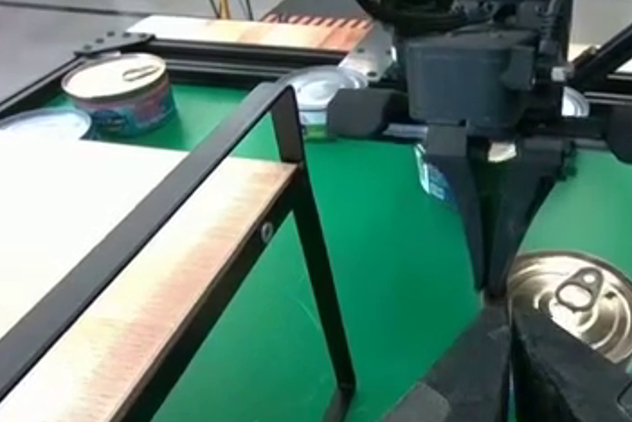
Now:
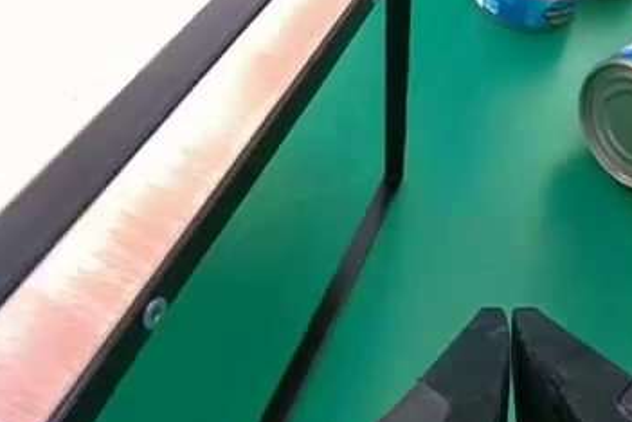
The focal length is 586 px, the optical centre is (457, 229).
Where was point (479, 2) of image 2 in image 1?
[427, 191]
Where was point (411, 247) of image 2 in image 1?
out of view
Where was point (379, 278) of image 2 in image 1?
out of view
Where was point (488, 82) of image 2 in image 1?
[441, 267]
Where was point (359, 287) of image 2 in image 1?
out of view
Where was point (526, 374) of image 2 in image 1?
on the gripper
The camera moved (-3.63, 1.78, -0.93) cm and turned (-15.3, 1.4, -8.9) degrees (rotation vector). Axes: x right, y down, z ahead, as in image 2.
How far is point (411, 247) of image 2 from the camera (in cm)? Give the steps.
Same point in image 1: out of view, so can't triangulate
Depth by eye ≈ 30.4 cm
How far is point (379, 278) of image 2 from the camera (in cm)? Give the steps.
Same point in image 1: out of view, so can't triangulate
Depth by eye ≈ 29.1 cm
